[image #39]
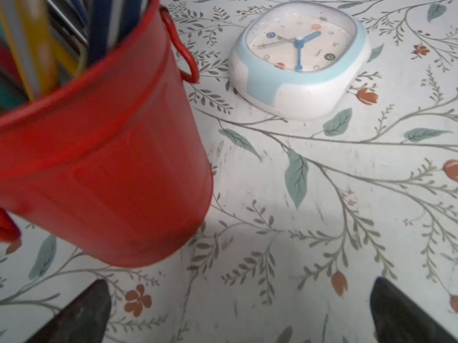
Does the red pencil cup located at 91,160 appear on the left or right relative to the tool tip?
Left
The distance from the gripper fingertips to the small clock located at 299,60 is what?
~5.7 in
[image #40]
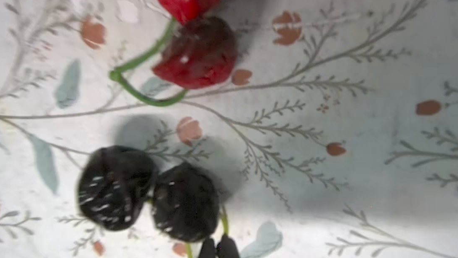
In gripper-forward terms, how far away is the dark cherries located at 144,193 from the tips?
~0.9 in
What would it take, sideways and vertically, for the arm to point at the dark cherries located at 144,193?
1.1 in to the left, 0.1 in up
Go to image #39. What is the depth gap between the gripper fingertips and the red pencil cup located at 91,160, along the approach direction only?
~0.4 in
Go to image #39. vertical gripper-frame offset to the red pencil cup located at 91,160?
1.8 in up
